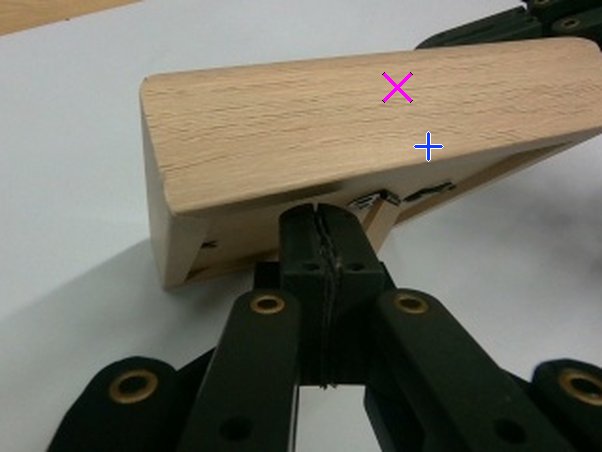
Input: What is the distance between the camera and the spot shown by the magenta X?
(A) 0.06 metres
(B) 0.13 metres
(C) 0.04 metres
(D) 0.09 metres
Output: (D) 0.09 metres
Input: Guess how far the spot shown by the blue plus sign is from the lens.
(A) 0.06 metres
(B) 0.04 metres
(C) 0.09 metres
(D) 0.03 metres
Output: (C) 0.09 metres
